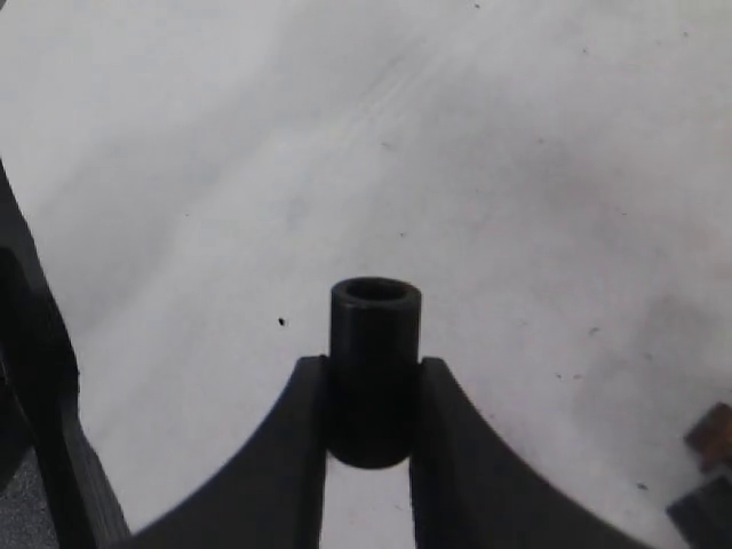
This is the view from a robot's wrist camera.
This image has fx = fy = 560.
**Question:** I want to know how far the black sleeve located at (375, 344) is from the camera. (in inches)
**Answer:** 4.1 inches or so.

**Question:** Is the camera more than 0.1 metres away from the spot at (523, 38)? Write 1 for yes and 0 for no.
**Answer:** 1

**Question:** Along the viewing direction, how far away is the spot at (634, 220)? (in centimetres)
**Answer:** Roughly 18.3 centimetres from the viewpoint.

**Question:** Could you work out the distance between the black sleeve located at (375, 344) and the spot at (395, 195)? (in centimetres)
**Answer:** Estimated: 13.2 centimetres.

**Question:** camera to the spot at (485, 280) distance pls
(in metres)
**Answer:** Around 0.202 metres.

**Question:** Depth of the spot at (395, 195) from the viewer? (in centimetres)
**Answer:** It's roughly 23.1 centimetres from the lens.

